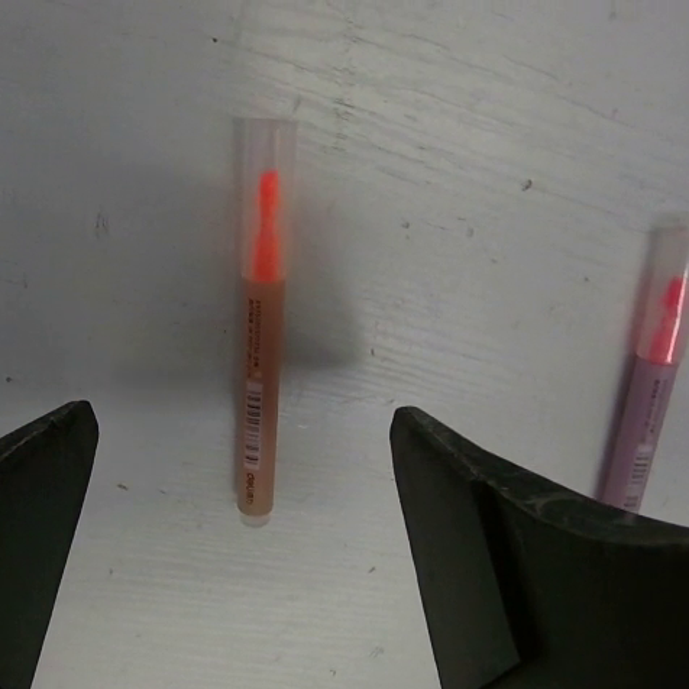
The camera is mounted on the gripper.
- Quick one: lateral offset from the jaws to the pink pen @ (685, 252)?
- right: 12.7 centimetres
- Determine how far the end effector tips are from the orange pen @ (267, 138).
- 7.0 centimetres
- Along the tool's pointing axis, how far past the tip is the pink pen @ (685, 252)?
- 4.4 centimetres
